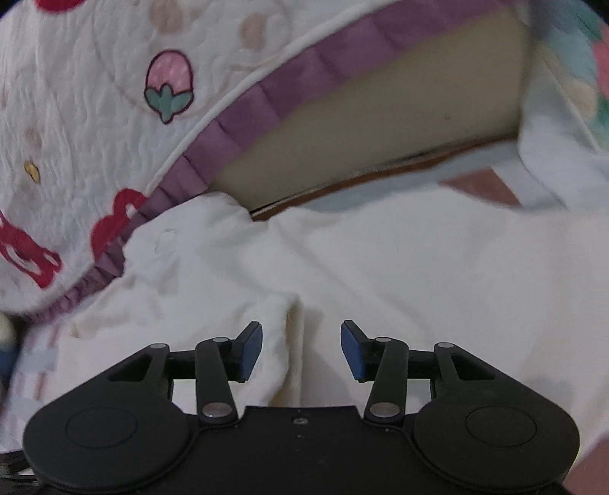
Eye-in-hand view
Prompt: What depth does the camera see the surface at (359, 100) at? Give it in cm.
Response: Around 24.8 cm

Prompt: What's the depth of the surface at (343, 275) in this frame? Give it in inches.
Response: Around 8.3 in

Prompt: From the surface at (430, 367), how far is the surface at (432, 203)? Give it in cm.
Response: Around 18.9 cm

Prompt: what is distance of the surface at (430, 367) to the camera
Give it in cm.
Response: Around 8.4 cm

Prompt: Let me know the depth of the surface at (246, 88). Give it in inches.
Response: Around 9.1 in

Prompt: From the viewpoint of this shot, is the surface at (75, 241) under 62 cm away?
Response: Yes

